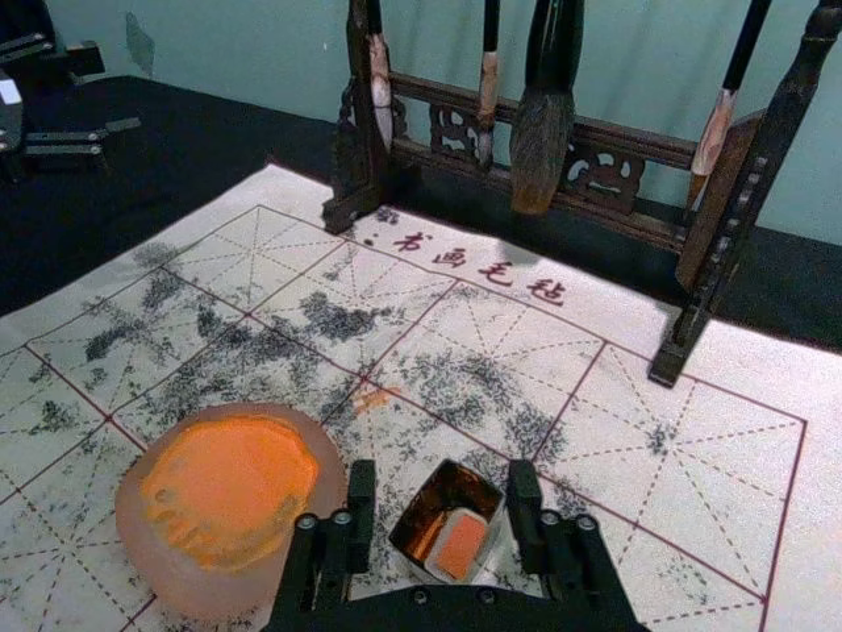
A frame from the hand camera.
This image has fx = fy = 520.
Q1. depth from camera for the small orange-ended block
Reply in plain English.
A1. 18 centimetres.

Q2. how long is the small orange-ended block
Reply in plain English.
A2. It measures roughly 2 centimetres.

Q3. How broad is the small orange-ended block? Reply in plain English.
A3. The small orange-ended block: about 1 centimetre.

